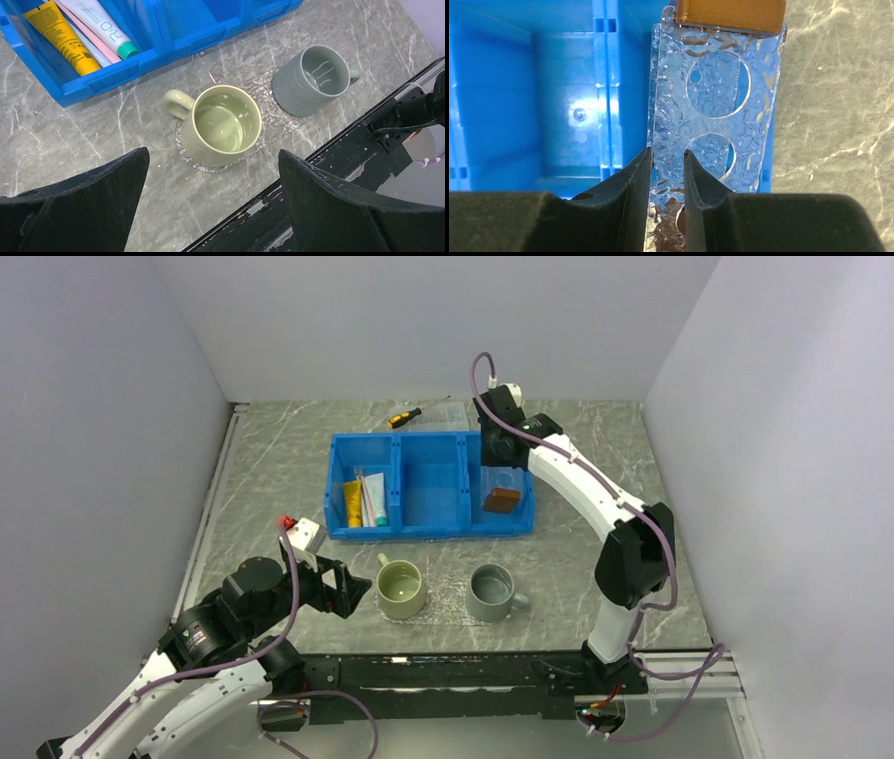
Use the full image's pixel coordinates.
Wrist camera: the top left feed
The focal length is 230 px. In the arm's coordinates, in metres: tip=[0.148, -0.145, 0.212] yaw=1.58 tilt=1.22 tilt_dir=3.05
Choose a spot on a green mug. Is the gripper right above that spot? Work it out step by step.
Green mug: pixel (223, 123)
Going straight down, the gripper lands at: (179, 180)
Error right in the picture ≈ 0.063 m
Error up in the picture ≈ 0.092 m
Picture right, in the arm's axes = (cos(yaw), sin(yaw)) = (cos(1.58), sin(1.58)) = (-0.009, 1.000)
Picture up, in the arm's axes = (-sin(yaw), cos(yaw)) = (-1.000, -0.009)
Move = error right · picture right + error up · picture up = 0.063 · (-0.009, 1.000) + 0.092 · (-1.000, -0.009) = (-0.093, 0.062) m
Target = tip + move = (0.148, -0.145) + (-0.093, 0.062) = (0.055, -0.083) m
Length of the move = √((-0.093)² + 0.062²) = 0.112 m
Lined up (within 0.02 m)? 0.112 ≥ 0.02, so no
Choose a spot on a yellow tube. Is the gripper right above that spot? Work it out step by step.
Yellow tube: pixel (60, 37)
Going straight down, the gripper lands at: (179, 180)
Error right in the picture ≈ -0.184 m
Error up in the picture ≈ 0.187 m
Picture right, in the arm's axes = (cos(yaw), sin(yaw)) = (cos(1.58), sin(1.58)) = (-0.009, 1.000)
Picture up, in the arm's axes = (-sin(yaw), cos(yaw)) = (-1.000, -0.009)
Move = error right · picture right + error up · picture up = -0.184 · (-0.009, 1.000) + 0.187 · (-1.000, -0.009) = (-0.185, -0.186) m
Target = tip + move = (0.148, -0.145) + (-0.185, -0.186) = (-0.037, -0.331) m
Length of the move = √((-0.185)² + (-0.186)²) = 0.262 m
Lined up (within 0.02 m)? 0.262 ≥ 0.02, so no
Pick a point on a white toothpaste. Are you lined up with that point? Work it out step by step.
White toothpaste: pixel (99, 24)
Going straight down, the gripper lands at: (179, 180)
Error right in the picture ≈ -0.138 m
Error up in the picture ≈ 0.220 m
Picture right, in the arm's axes = (cos(yaw), sin(yaw)) = (cos(1.58), sin(1.58)) = (-0.009, 1.000)
Picture up, in the arm's axes = (-sin(yaw), cos(yaw)) = (-1.000, -0.009)
Move = error right · picture right + error up · picture up = -0.138 · (-0.009, 1.000) + 0.220 · (-1.000, -0.009) = (-0.219, -0.140) m
Target = tip + move = (0.148, -0.145) + (-0.219, -0.140) = (-0.071, -0.285) m
Length of the move = √((-0.219)² + (-0.140)²) = 0.260 m
Lined up (within 0.02 m)? 0.260 ≥ 0.02, so no
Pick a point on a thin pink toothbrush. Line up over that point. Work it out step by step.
Thin pink toothbrush: pixel (90, 34)
Going straight down, the gripper lands at: (179, 180)
Error right in the picture ≈ -0.153 m
Error up in the picture ≈ 0.210 m
Picture right, in the arm's axes = (cos(yaw), sin(yaw)) = (cos(1.58), sin(1.58)) = (-0.009, 1.000)
Picture up, in the arm's axes = (-sin(yaw), cos(yaw)) = (-1.000, -0.009)
Move = error right · picture right + error up · picture up = -0.153 · (-0.009, 1.000) + 0.210 · (-1.000, -0.009) = (-0.209, -0.155) m
Target = tip + move = (0.148, -0.145) + (-0.209, -0.155) = (-0.061, -0.300) m
Length of the move = √((-0.209)² + (-0.155)²) = 0.260 m
Lined up before the move (within 0.02 m)? 0.260 ≥ 0.02, so no
